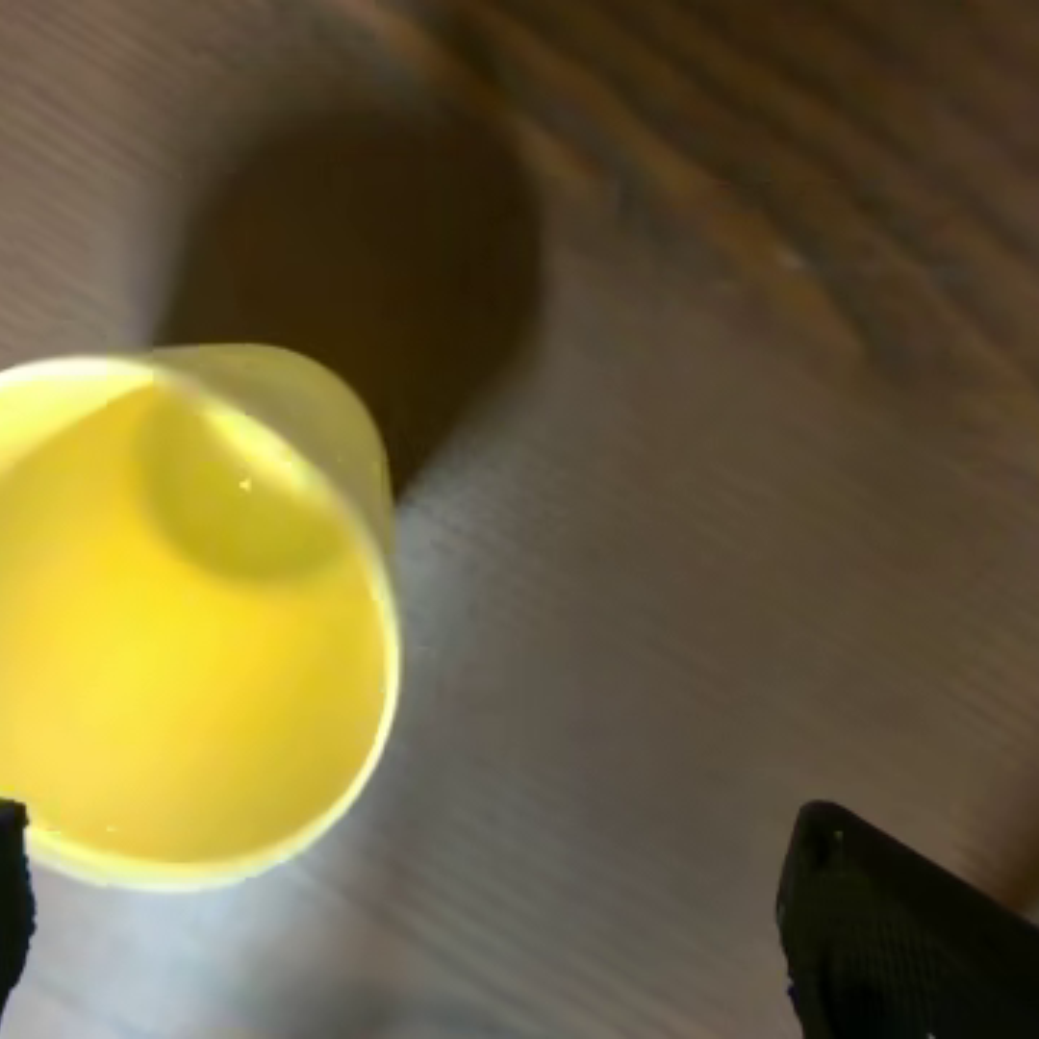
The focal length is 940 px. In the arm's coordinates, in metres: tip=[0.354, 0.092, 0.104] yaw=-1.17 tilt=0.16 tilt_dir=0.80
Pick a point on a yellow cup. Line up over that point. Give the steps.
Yellow cup: at (142, 621)
Spot straight below the gripper: (422, 512)
Error right in the image ≈ -0.054 m
Error up in the image ≈ -0.014 m
Image right, in the arm's axes = (cos(yaw), sin(yaw)) = (cos(-1.17), sin(-1.17)) = (0.390, -0.921)
Image up, in the arm's axes = (-sin(yaw), cos(yaw)) = (0.921, 0.390)
Move = error right × image right + error up × image up = -0.054 × (0.390, -0.921) + (-0.014) × (0.921, 0.390) = (-0.034, 0.044) m
Goal = tip + move = (0.354, 0.092) + (-0.034, 0.044) = (0.320, 0.136) m
Length of the move = √((-0.034)² + 0.044²) = 0.056 m
Lined up before the move (within 0.02 m)? 0.056 ≥ 0.02, so no
